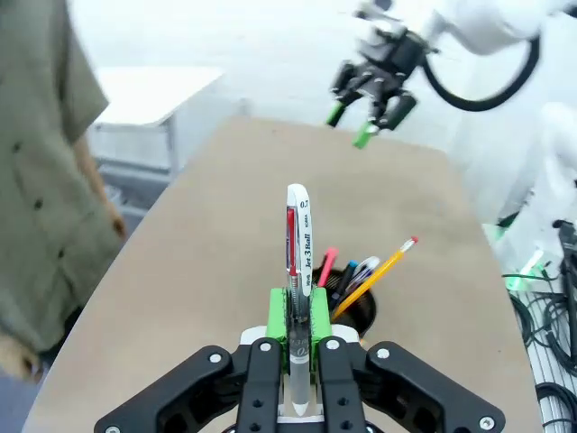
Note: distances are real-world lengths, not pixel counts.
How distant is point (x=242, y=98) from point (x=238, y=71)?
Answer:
15.0 centimeters
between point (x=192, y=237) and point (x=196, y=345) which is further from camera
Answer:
Point (x=192, y=237)
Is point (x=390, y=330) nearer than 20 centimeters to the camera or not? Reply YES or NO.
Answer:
NO
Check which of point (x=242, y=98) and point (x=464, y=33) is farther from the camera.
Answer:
Point (x=242, y=98)
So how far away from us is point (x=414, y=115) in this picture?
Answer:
151.6 centimeters
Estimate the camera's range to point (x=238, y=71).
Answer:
154.1 centimeters
